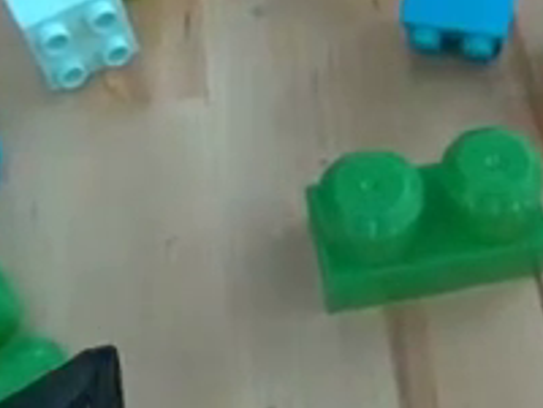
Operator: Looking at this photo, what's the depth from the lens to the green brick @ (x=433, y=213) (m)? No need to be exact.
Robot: 0.23
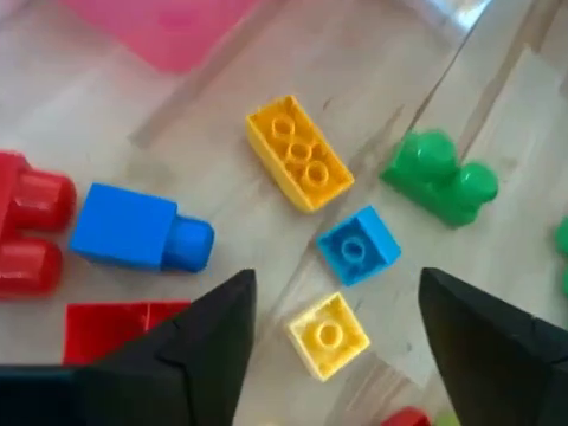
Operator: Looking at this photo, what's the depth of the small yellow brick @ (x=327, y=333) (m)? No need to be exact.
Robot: 0.20
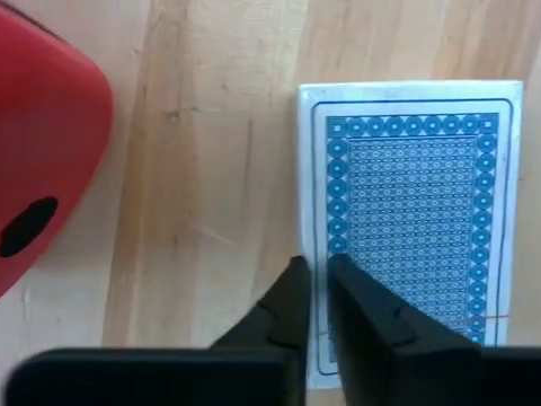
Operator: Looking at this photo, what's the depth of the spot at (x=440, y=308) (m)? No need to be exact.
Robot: 0.12
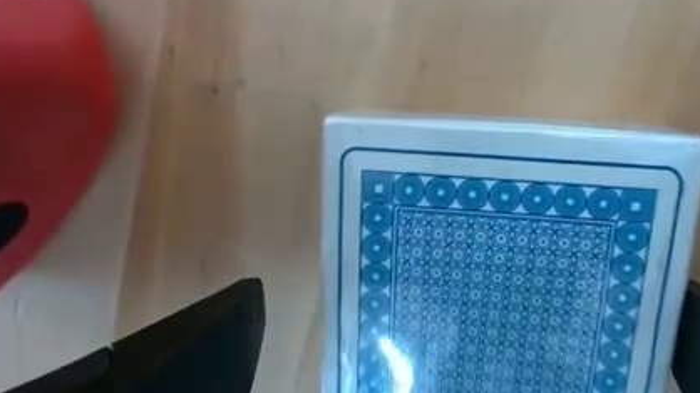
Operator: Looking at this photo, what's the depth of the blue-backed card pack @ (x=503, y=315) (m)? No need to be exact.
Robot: 0.09
